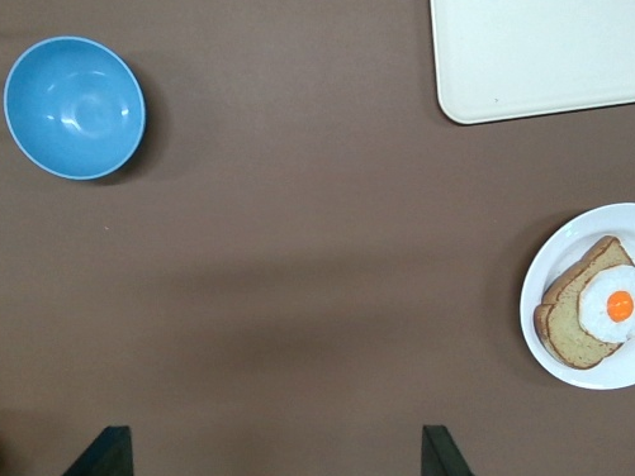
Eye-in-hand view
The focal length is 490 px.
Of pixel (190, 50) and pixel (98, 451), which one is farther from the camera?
pixel (190, 50)
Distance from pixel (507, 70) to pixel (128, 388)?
0.566 m
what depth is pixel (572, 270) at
0.560 m
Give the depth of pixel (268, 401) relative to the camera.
0.591 m
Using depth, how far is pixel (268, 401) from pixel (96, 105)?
0.388 m
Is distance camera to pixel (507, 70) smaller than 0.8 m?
yes
